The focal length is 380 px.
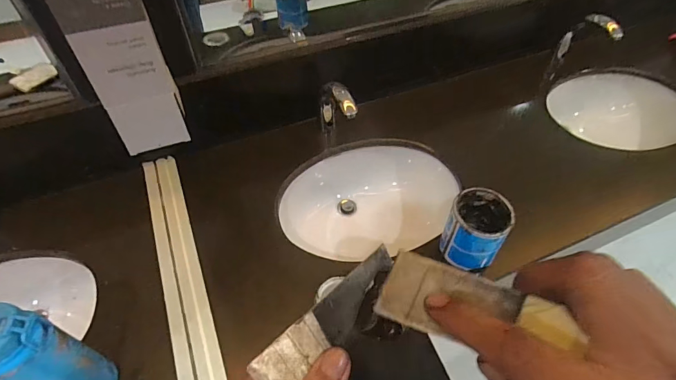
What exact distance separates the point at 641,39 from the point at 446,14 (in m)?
0.76

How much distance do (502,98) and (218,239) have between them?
99.4 centimetres

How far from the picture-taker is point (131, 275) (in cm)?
74.9

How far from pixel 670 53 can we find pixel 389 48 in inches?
39.48

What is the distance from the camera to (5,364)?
1.432ft

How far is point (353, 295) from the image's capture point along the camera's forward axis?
224mm

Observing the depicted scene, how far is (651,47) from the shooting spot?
1312mm

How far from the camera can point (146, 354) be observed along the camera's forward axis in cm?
66.4

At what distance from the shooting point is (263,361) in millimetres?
202

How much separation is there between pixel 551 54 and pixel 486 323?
1281 mm

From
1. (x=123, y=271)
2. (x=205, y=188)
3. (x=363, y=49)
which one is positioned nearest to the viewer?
(x=123, y=271)

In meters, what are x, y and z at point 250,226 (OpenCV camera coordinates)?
(-0.187, 0.078, 0.819)

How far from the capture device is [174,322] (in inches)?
27.01

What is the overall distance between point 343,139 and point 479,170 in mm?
569

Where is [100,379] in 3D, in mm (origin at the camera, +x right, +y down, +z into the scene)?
(-368, 294, 593)

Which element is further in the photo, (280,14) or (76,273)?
(280,14)

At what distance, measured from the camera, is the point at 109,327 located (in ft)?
2.27

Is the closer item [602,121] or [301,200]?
[301,200]

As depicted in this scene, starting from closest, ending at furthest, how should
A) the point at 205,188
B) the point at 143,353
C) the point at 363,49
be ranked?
1. the point at 143,353
2. the point at 205,188
3. the point at 363,49

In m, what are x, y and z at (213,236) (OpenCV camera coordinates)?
(-0.263, 0.099, 0.814)

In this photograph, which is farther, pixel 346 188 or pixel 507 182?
pixel 507 182

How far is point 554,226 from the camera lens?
124.4cm

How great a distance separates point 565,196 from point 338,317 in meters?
1.22
